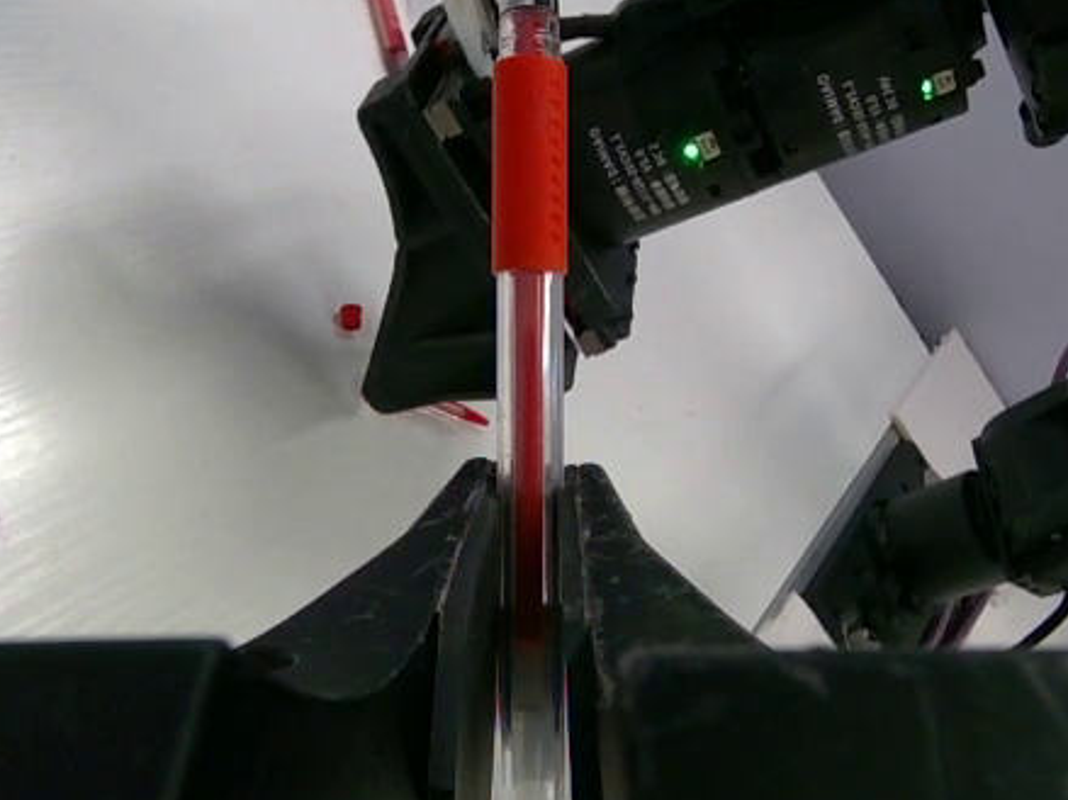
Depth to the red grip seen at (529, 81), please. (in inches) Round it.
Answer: 5in.
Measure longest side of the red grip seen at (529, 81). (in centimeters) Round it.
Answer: About 3cm, I think.
